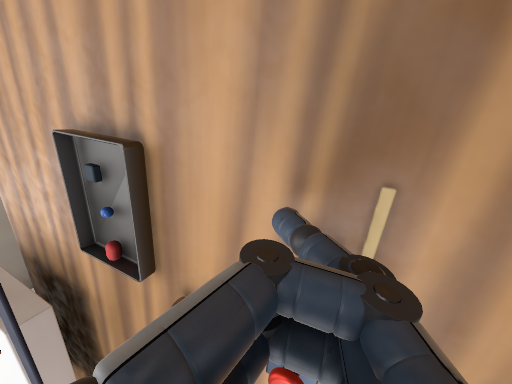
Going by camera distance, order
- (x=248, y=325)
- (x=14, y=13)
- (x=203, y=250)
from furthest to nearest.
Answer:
(x=14, y=13) > (x=203, y=250) > (x=248, y=325)

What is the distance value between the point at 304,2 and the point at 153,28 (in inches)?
4.71

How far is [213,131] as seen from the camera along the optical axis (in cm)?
16.7

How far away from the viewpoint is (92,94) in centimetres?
21.7

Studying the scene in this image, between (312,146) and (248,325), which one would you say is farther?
(312,146)

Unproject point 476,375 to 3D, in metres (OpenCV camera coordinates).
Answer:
(0.143, 0.119, 0.135)

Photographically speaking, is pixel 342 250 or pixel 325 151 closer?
pixel 342 250

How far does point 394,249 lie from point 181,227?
0.186 m

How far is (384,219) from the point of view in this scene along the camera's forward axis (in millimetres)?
129

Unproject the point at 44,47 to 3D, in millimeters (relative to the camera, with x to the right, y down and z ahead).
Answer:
(-232, -159, 228)

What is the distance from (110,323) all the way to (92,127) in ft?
1.114

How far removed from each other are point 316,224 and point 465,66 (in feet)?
0.372

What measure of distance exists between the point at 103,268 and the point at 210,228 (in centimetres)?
23.8

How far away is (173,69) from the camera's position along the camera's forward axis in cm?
16.7

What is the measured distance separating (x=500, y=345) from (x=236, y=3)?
0.872ft

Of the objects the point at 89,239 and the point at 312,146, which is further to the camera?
the point at 89,239

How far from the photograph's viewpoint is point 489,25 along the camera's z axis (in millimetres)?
92

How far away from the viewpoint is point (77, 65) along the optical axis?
21.4 cm

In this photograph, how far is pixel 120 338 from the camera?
36.6 centimetres

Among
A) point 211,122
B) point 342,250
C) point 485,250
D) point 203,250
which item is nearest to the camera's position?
point 342,250

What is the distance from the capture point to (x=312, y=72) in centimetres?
12.6

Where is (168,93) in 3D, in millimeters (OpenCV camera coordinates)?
(-74, -83, 176)

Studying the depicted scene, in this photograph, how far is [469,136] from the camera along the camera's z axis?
4.13 inches
